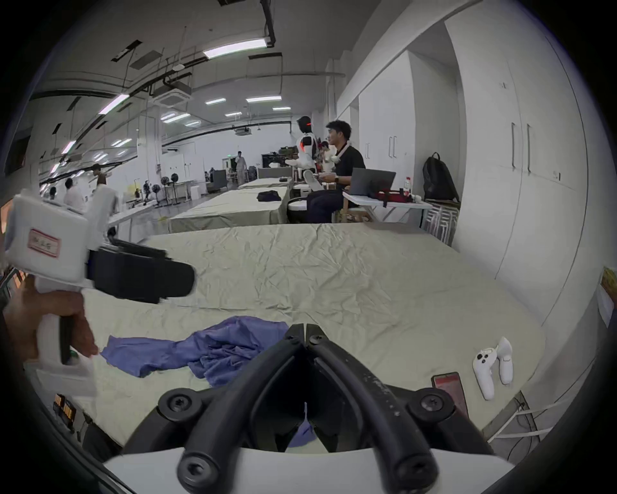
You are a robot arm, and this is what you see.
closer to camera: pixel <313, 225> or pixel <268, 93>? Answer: Pixel <313, 225>
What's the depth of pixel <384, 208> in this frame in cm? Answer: Roughly 145.8 centimeters
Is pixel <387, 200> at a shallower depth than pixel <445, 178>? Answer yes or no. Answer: Yes
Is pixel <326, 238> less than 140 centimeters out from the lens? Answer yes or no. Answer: Yes
